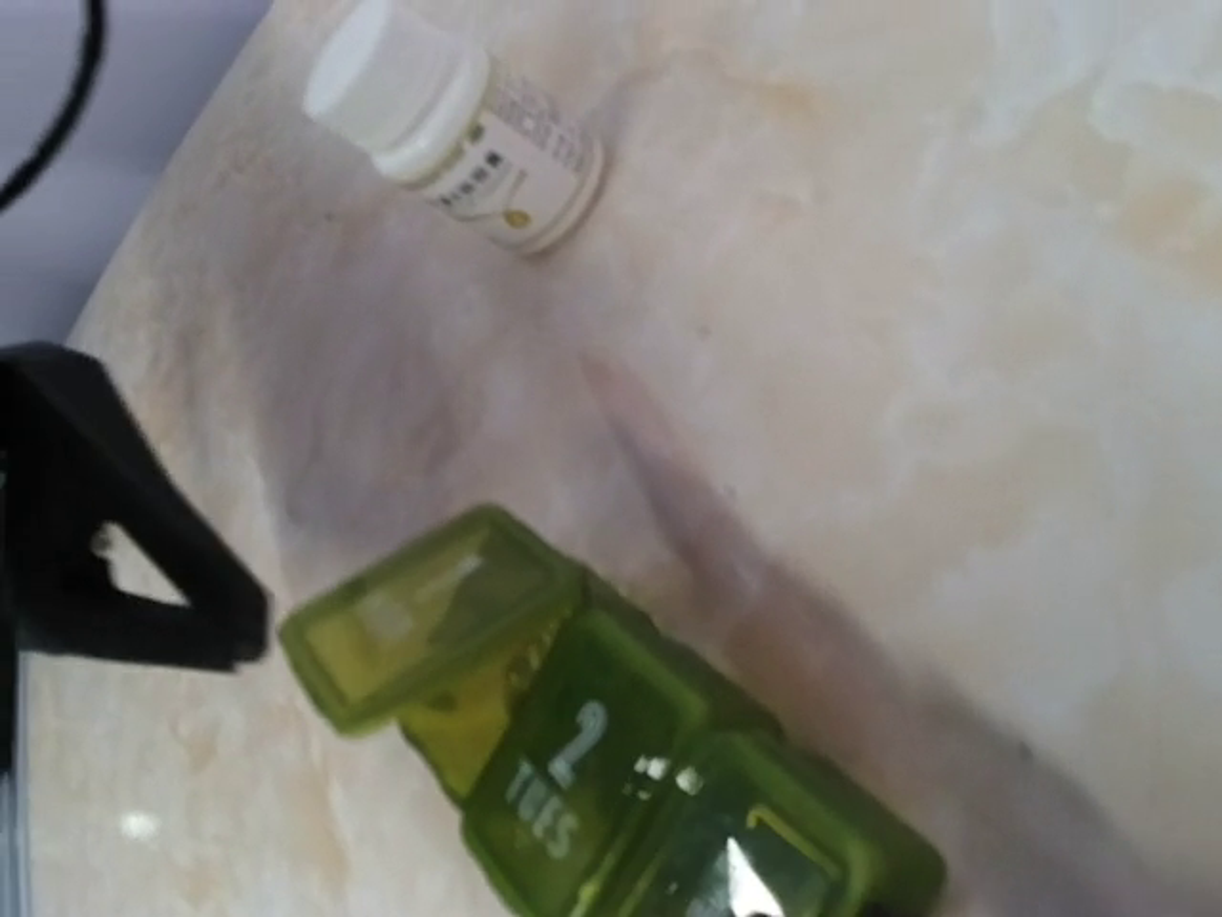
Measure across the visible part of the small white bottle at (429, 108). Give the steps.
Real size ≈ 6.4 cm
Opposite edges: (325, 44), (587, 206)
Size in the image = √((587 − 325)² + (206 − 44)²) = 308 px
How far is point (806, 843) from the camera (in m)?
0.097
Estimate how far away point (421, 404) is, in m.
0.228
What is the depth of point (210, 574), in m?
0.171
